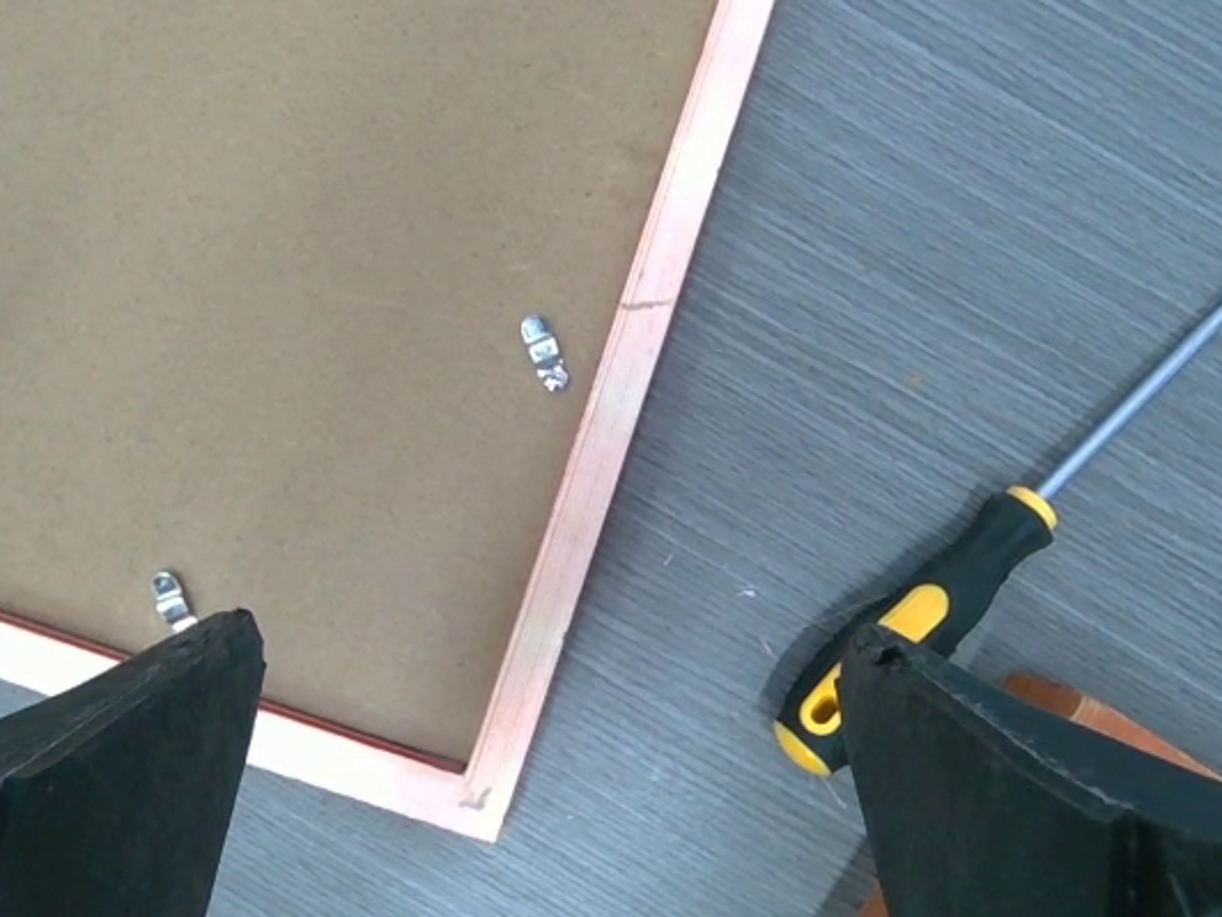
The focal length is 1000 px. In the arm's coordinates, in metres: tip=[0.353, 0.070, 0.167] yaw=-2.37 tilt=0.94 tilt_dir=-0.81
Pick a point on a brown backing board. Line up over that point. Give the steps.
Brown backing board: at (93, 237)
Where the gripper would land: (543, 621)
Gap right in the picture ≈ -0.138 m
Gap up in the picture ≈ 0.118 m
Picture right, in the arm's axes = (cos(yaw), sin(yaw)) = (cos(-2.37), sin(-2.37)) = (-0.717, -0.697)
Picture up, in the arm's axes = (-sin(yaw), cos(yaw)) = (0.697, -0.717)
Move = gap right × picture right + gap up × picture up = -0.138 × (-0.717, -0.697) + 0.118 × (0.697, -0.717) = (0.181, 0.012) m
New position = tip + move = (0.353, 0.070) + (0.181, 0.012) = (0.534, 0.082) m
Distance to move = √(0.181² + 0.012²) = 0.181 m
Already lined up (within 0.02 m)? 0.181 ≥ 0.02, so no
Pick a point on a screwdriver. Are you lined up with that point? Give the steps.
Screwdriver: at (931, 610)
Where the gripper would land: (543, 621)
Gap right in the picture ≈ 0.108 m
Gap up in the picture ≈ 0.004 m
Picture right, in the arm's axes = (cos(yaw), sin(yaw)) = (cos(-2.37), sin(-2.37)) = (-0.717, -0.697)
Picture up, in the arm's axes = (-sin(yaw), cos(yaw)) = (0.697, -0.717)
Move = gap right × picture right + gap up × picture up = 0.108 × (-0.717, -0.697) + 0.004 × (0.697, -0.717) = (-0.075, -0.078) m
New position = tip + move = (0.353, 0.070) + (-0.075, -0.078) = (0.278, -0.008) m
Distance to move = √((-0.075)² + (-0.078)²) = 0.108 m
Lined up (within 0.02 m)? 0.108 ≥ 0.02, so no
